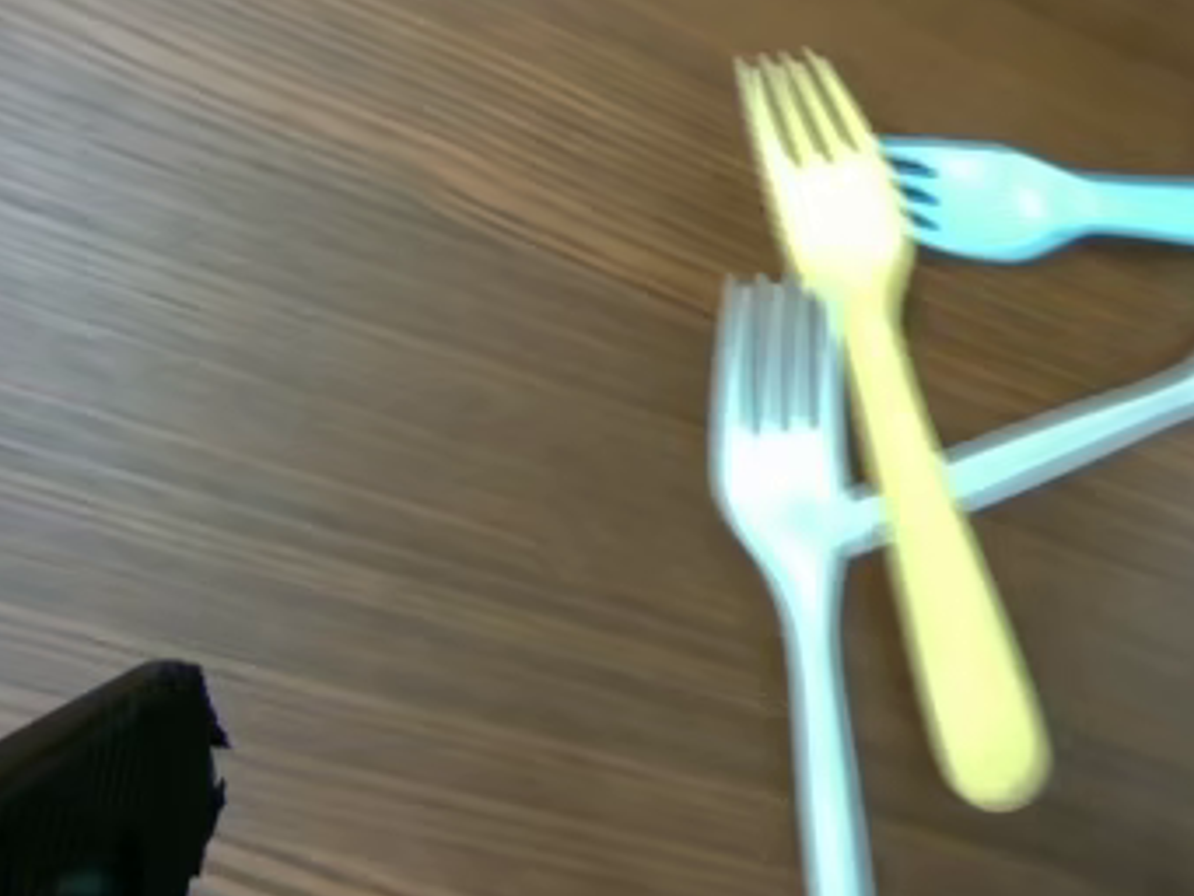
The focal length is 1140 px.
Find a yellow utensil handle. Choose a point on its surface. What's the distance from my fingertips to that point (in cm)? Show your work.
Where the fingertips would meet: at (750, 719), depth ~ 9.5 cm
Yellow utensil handle: at (975, 684), depth ~ 22.8 cm
Forward = object depth - fingertip depth = 22.8 - 9.5 = 13.3 cm
Right of the fingertips ~ 4.4 cm
Down from the fingertips ~ 4.0 cm
Total distance = sqrt(forward**2 + right**2 + down**2) = sqrt(13.3**2 + 4.4**2 + 4.0**2) = 14.6 cm
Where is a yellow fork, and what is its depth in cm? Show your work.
Pixel: (835, 197)
Edges: (790, 57), (1015, 808)
Size in the image = sqrt((1015 - 790)**2 + (808 - 57)**2) = 784 px
Physical size ~ 16.4 cm
Depth = focal length * physical size / size in the image = 1140 * 16.4 / 784 = 23.8 cm
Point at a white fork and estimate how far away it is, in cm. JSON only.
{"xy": [779, 386], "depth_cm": 23.8}
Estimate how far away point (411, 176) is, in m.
0.231
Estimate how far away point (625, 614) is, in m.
0.225
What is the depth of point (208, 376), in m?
0.215
